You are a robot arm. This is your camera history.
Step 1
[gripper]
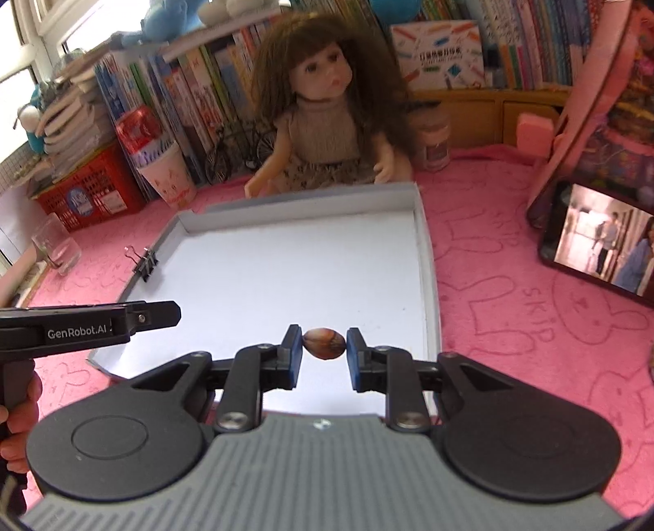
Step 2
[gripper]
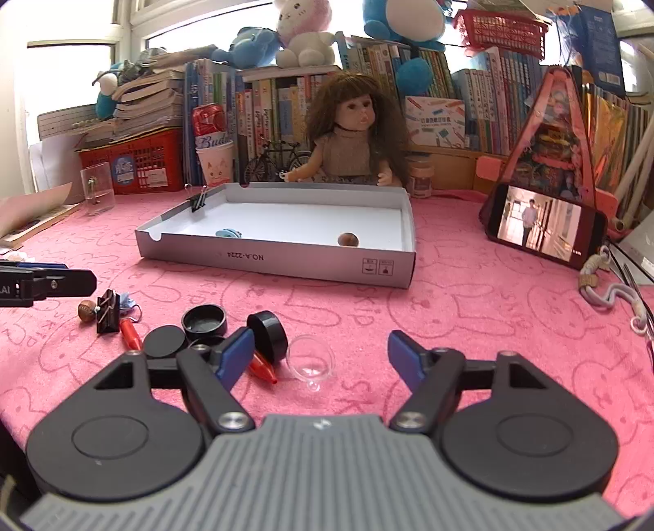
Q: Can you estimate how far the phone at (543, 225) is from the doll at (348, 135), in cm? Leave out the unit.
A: 33.6
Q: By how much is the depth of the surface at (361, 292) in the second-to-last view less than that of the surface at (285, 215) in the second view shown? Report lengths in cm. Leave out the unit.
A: 18.0
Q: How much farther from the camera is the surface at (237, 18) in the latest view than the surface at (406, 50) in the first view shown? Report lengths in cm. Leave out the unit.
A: 33.7
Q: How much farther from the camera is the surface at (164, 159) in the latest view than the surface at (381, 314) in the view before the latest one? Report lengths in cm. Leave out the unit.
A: 37.9
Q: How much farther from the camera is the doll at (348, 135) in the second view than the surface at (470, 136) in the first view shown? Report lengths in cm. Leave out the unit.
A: 11.9
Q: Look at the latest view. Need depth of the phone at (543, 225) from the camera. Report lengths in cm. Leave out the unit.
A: 30.9
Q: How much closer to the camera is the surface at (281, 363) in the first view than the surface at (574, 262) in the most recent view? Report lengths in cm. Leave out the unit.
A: 18.5
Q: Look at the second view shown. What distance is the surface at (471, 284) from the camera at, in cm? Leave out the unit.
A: 26.3
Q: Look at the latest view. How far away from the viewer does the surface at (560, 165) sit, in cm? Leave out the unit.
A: 29.9
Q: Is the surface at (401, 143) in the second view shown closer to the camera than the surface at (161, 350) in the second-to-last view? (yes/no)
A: No
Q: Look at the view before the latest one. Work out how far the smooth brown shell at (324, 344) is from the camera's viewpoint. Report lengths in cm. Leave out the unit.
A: 13.1
